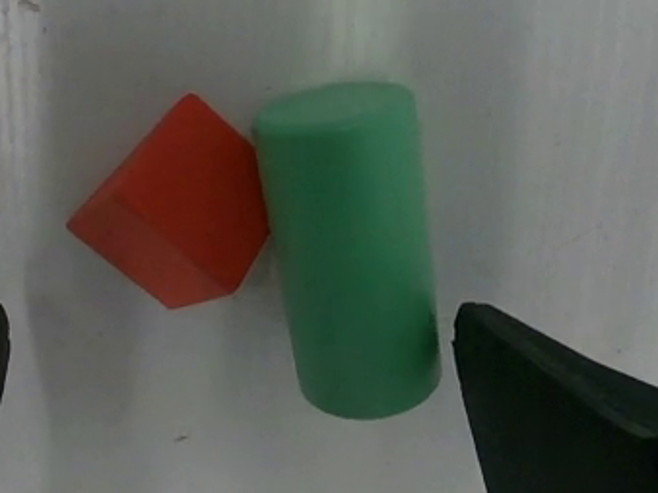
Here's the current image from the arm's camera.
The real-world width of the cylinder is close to 2.8 cm.
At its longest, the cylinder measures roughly 6.3 cm.
